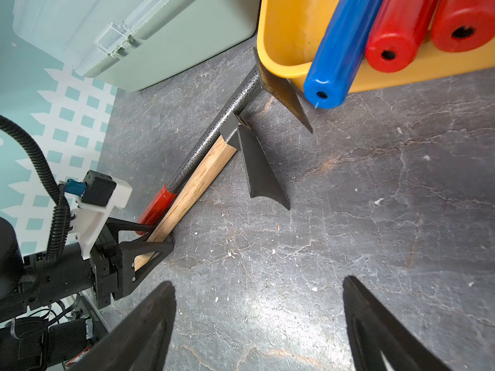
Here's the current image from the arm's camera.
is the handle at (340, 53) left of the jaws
No.

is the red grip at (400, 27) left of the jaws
No.

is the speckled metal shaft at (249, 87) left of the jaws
Yes.

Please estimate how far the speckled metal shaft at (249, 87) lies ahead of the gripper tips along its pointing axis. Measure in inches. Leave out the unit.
8.7

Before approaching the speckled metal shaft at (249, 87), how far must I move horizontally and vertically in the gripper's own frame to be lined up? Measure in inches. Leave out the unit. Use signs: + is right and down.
[-0.4, -2.7]

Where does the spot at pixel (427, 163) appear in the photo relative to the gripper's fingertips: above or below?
Above.

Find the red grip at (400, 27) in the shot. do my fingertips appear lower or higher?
Lower.

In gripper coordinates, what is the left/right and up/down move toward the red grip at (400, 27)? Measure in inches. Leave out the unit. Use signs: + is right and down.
[2.7, -4.1]

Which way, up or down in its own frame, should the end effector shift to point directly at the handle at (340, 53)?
up

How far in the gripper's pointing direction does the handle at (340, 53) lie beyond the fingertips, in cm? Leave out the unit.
6.8

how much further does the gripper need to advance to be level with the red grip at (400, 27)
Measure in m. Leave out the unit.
0.058

